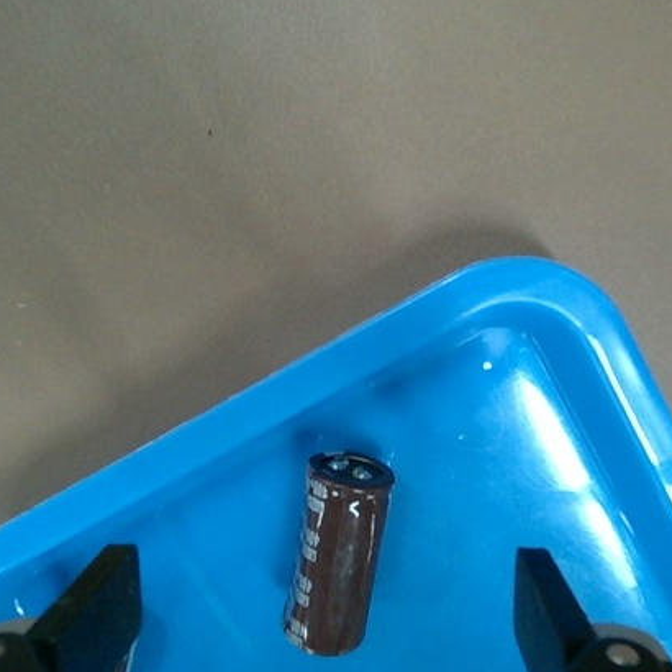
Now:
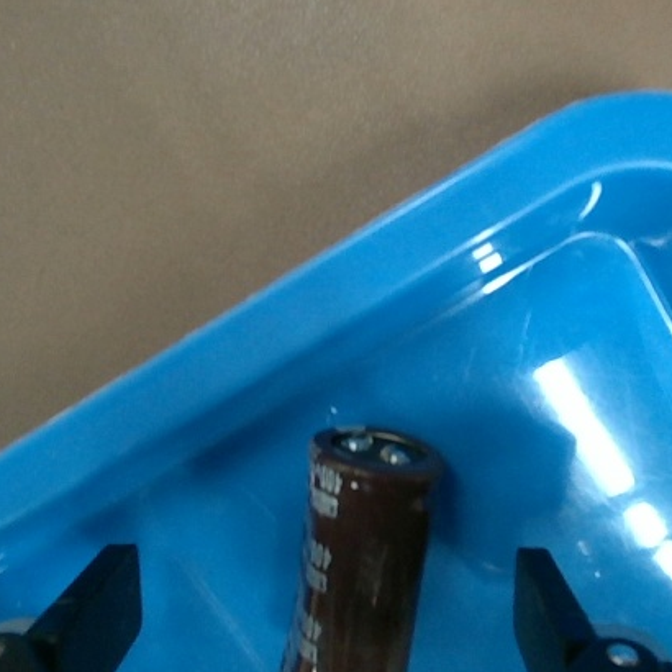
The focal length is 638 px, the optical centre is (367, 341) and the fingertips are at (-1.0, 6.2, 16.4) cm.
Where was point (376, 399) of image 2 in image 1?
[350, 431]
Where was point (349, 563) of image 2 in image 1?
[332, 544]
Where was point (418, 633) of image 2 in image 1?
[376, 586]
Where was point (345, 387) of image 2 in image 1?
[329, 423]
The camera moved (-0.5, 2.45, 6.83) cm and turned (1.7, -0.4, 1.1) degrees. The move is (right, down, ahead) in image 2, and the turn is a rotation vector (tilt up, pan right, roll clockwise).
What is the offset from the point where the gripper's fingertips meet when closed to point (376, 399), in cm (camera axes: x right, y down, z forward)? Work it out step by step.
Same point in image 1: (350, 431)
Lens distortion: small
With the camera's turn undone = (350, 431) rotated by (-1.7, 0.4, -1.1) degrees = (356, 451)
Parallax in y = 451 - 399 = 52 px
Pixels from centre = 451 - 341 = 110 px
Depth = (focal length × move down - pixels from centre × move ahead) / parallax = (638 × 2.45 - 110 × 6.83) / 52 = (1563.1 - 751.3) / 52 = 811.8 / 52 = 15.6 cm
Right of the camera = (x - centre x) × depth / focal length = (376 - 367) × 15.6 / 638 = 0.2 cm
Down from the camera = (y - centre y) × depth / focal length = (399 - 341) × 15.6 / 638 = 1.4 cm
From the fingertips = (right, down, depth) - fingertips = (0.2, 1.4, 15.6) - (-1.0, 6.2, 16.4) = (1.2, -4.8, -0.8) cm
Between the fingers? no
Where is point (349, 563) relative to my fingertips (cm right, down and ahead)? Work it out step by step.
Same point in image 1: (332, 544)
Lens distortion: small
With the camera's turn undone = (332, 544) rotated by (-1.7, 0.4, -1.1) degrees = (340, 566)
Parallax in x = 340 - 349 = -9 px, too small to triangulate
Depth by eye ≈ 12.5 cm
Right of the camera = (x - centre x) × depth / focal length = (349 - 367) × 12.5 / 638 = -0.4 cm
Down from the camera = (y - centre y) × depth / focal length = (563 - 341) × 12.5 / 638 = 4.3 cm
From the fingertips = (right, down, depth) - fingertips = (-0.4, 4.3, 12.5) - (-1.0, 6.2, 16.4) = (0.6, -1.9, -3.9) cm
Between the fingers? no
